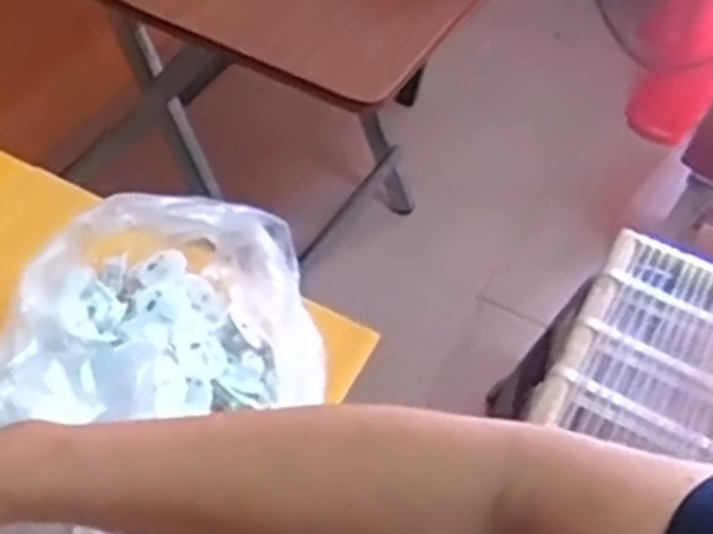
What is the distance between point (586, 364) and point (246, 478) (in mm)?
607

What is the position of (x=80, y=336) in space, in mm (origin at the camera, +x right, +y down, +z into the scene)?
(-167, 42, 557)

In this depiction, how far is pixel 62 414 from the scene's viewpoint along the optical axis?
0.477 meters

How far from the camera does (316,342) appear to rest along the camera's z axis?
58.0 cm

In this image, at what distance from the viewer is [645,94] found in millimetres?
1632

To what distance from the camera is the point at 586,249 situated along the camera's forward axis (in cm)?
149.9

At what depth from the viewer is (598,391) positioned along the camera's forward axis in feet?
2.891

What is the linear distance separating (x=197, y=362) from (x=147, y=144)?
73.6 centimetres

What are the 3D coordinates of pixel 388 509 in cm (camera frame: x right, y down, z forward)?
(1.1, 9.6, 38.9)

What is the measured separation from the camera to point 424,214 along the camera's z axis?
4.788 feet

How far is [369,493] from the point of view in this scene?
1.274ft

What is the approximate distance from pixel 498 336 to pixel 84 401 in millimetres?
881

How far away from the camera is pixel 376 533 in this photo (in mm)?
393

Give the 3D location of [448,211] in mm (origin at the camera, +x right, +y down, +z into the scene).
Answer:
(131, -85, 1453)

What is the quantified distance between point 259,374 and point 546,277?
0.993 meters

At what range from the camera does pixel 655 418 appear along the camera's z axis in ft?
2.879

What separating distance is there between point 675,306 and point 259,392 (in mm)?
527
